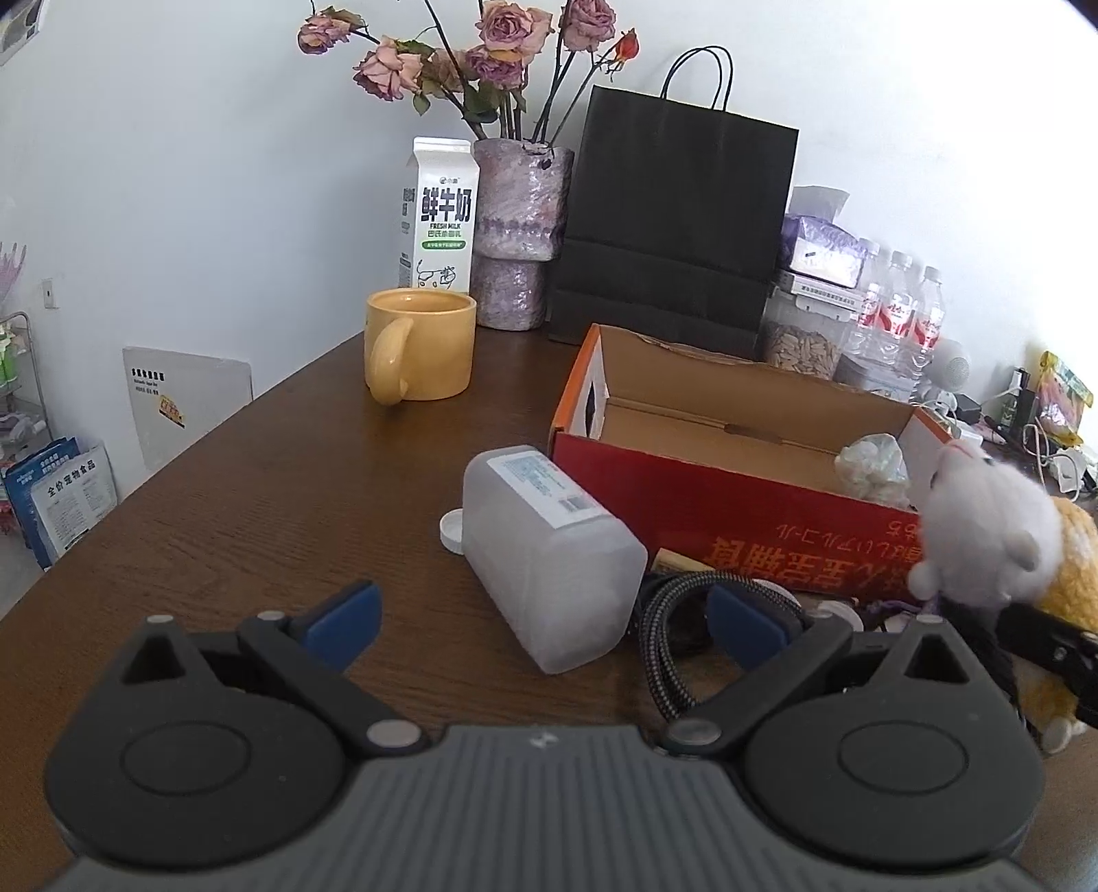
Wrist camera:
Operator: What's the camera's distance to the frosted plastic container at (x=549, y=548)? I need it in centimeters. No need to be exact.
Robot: Approx. 18 centimeters.
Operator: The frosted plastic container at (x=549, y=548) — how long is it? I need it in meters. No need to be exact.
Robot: Approx. 0.10 meters.
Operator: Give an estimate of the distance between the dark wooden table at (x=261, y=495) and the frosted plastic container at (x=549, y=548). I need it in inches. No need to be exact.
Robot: Approx. 8 inches.
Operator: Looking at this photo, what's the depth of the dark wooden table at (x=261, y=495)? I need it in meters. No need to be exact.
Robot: Approx. 0.28 meters.
